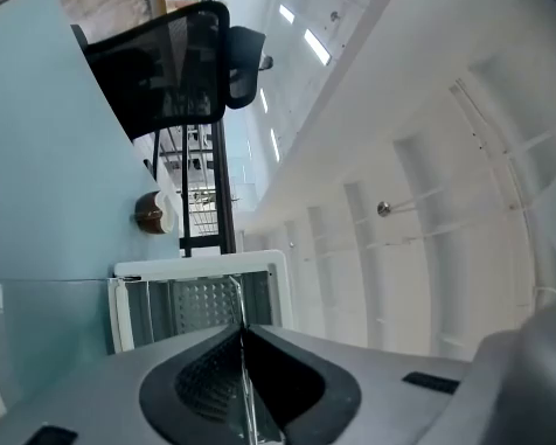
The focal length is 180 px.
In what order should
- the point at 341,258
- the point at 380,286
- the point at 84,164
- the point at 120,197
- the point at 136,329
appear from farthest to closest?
the point at 341,258, the point at 380,286, the point at 120,197, the point at 136,329, the point at 84,164

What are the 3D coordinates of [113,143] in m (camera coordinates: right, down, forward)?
(-0.287, -0.156, 0.226)

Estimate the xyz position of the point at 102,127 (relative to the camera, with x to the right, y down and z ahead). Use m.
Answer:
(-0.275, -0.168, 0.186)

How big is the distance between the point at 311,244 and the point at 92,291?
4918 millimetres

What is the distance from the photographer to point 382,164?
2.949 metres

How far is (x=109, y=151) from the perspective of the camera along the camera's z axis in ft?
0.695

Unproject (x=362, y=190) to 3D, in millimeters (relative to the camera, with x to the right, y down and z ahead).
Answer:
(1681, -634, 3457)

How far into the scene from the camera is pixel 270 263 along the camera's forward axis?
0.823 feet

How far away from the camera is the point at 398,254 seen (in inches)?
109.42

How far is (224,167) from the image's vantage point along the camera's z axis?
3.142ft

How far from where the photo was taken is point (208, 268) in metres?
0.222

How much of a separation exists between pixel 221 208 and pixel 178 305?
0.576m

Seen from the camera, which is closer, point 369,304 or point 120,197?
point 120,197

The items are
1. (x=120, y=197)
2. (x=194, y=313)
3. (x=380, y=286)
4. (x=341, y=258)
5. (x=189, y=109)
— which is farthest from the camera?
(x=341, y=258)

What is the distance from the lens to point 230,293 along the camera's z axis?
447mm

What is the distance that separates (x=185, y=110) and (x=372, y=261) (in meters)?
3.709

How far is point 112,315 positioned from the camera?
14.5cm

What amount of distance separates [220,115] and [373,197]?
126.10 inches

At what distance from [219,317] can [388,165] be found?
3.400m

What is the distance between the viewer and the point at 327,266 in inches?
175.38

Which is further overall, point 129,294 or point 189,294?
point 189,294

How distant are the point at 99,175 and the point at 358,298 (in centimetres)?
422.6

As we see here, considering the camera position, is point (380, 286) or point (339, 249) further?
point (339, 249)
